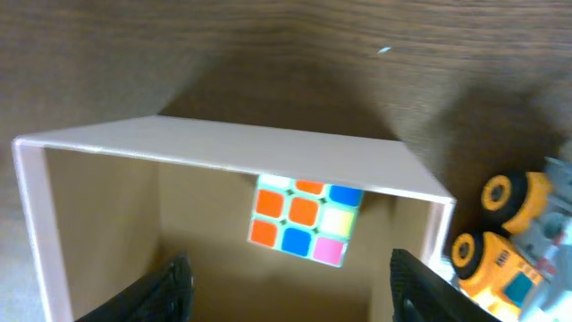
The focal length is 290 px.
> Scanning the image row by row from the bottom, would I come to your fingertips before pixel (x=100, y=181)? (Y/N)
Y.
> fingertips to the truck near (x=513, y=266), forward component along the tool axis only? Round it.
Approximately 5 centimeters.
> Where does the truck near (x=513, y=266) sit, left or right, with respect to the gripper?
Right, that's it.
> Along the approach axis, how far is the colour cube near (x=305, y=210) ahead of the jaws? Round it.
7 centimeters along the approach axis.
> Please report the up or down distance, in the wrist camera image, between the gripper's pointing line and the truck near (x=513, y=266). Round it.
Nudge it 5 centimeters down.
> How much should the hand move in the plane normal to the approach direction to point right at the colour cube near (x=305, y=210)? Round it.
Shift 1 centimeter right and 3 centimeters down.
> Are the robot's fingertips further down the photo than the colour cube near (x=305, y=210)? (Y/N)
Y.
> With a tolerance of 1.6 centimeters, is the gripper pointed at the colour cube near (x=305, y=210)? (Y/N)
N
